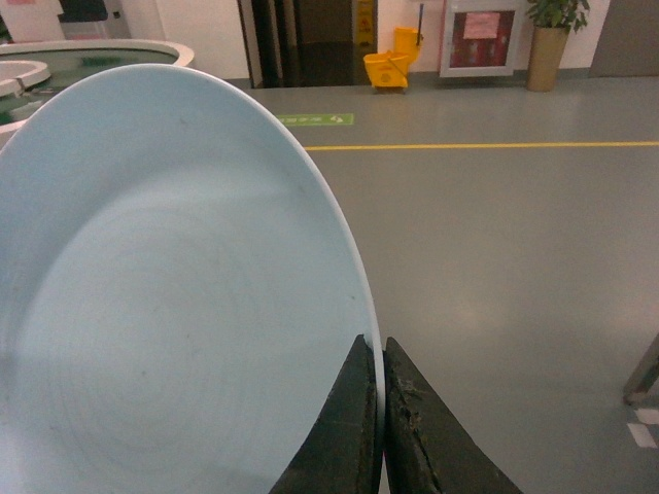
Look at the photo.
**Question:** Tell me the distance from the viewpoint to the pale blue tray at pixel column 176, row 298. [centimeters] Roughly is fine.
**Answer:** 13cm

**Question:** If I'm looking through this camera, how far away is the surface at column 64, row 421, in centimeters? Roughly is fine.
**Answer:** 15cm

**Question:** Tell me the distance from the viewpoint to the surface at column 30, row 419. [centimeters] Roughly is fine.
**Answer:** 15cm

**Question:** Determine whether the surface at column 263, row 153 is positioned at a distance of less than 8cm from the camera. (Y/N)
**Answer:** N

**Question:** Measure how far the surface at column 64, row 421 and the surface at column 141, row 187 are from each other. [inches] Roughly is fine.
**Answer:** 3in

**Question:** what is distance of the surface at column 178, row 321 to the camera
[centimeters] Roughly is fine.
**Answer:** 13cm

